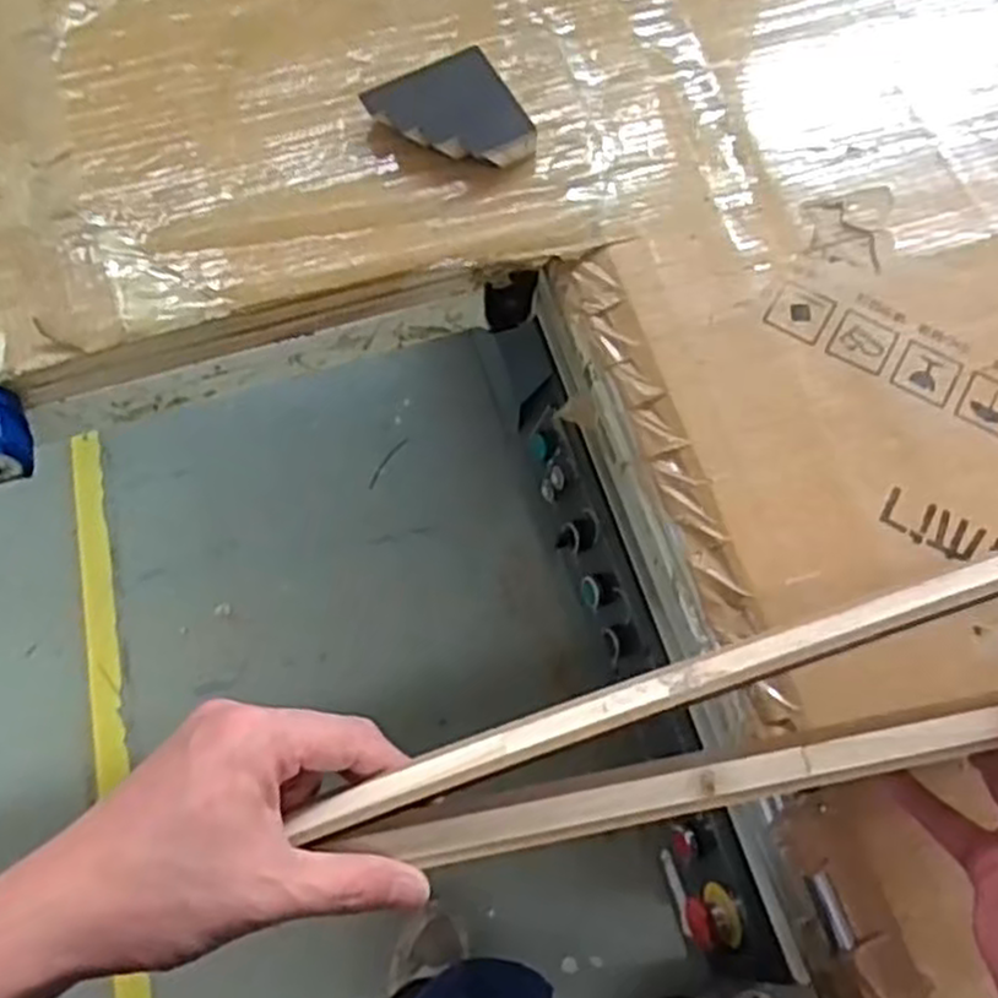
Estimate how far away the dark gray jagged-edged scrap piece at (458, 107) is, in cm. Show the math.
Edges: (371, 118), (493, 67)
Actual size ≈ 8.8 cm
Size in pixels = sqrt((493 - 371)^2 + (118 - 67)^2) = 132 px
Focal length ≈ 910 px
Depth = focal length * actual size / size in pixels = 910 * 8.8 / 132 = 60.7 cm
